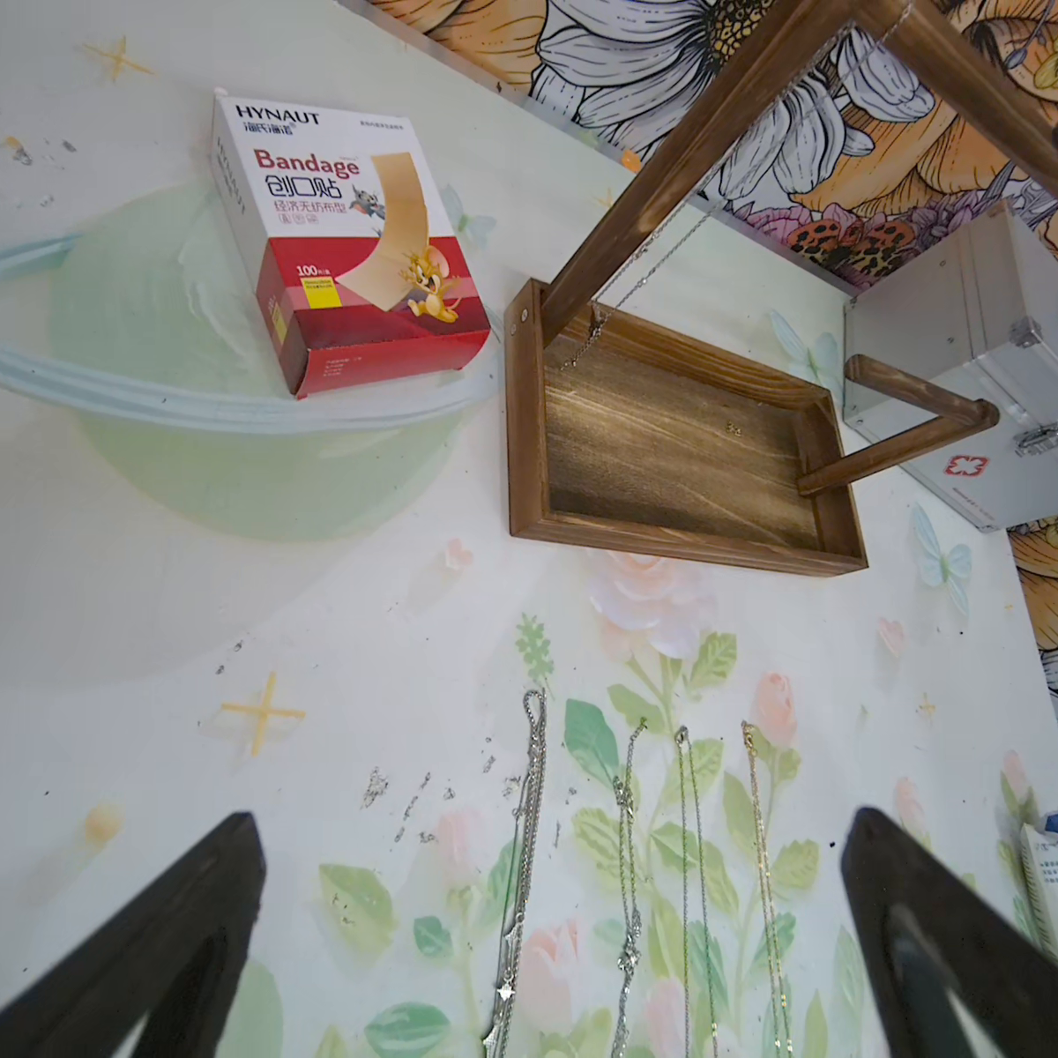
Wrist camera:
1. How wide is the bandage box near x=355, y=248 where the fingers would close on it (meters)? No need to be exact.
0.11 meters
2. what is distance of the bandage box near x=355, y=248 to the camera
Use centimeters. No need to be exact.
30 centimeters
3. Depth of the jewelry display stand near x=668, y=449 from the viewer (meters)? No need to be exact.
0.44 meters
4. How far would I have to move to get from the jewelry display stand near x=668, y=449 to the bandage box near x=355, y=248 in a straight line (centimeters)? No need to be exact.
25 centimeters
